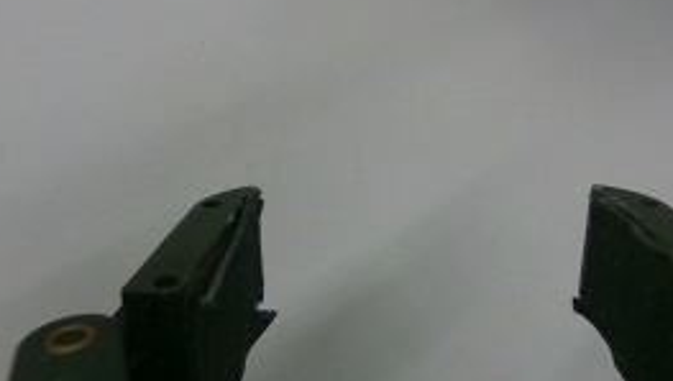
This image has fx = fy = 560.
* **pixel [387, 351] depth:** 13.5 cm
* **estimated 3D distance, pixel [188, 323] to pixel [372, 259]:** 8.2 cm
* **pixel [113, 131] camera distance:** 15.8 cm
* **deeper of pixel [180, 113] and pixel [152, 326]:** pixel [180, 113]
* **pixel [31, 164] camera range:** 15.2 cm
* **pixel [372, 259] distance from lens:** 14.6 cm
